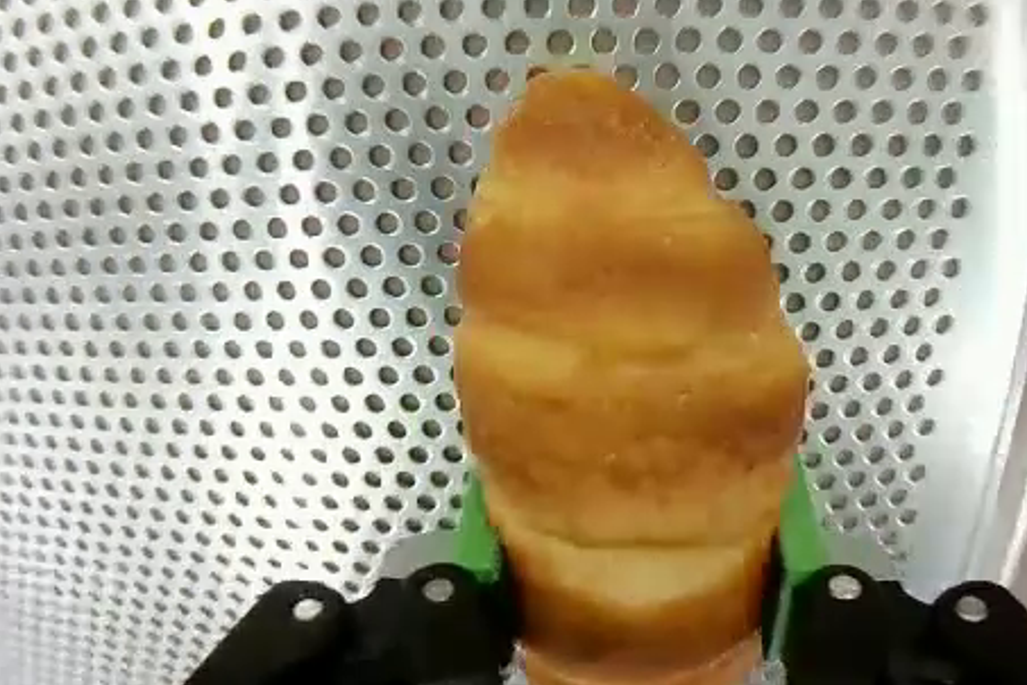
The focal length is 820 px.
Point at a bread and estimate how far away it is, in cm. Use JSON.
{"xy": [631, 366], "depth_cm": 10.6}
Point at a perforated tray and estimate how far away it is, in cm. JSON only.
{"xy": [223, 48], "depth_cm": 14.8}
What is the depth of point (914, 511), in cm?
20.1
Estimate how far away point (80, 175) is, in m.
0.16
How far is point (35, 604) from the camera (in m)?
0.20
